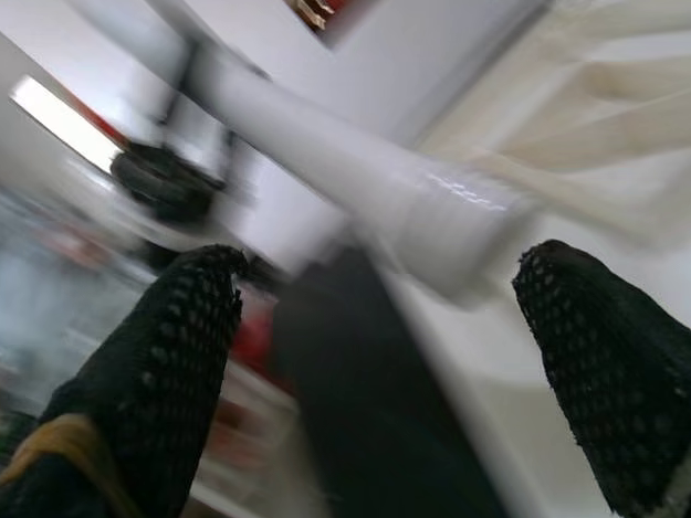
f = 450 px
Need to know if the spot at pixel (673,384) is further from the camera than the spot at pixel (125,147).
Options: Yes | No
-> No
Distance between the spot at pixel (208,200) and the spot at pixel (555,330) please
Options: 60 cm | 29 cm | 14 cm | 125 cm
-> 29 cm
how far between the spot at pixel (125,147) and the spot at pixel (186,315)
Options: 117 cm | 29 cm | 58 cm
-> 29 cm
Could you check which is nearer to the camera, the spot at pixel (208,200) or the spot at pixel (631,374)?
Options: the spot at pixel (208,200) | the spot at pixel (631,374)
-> the spot at pixel (631,374)
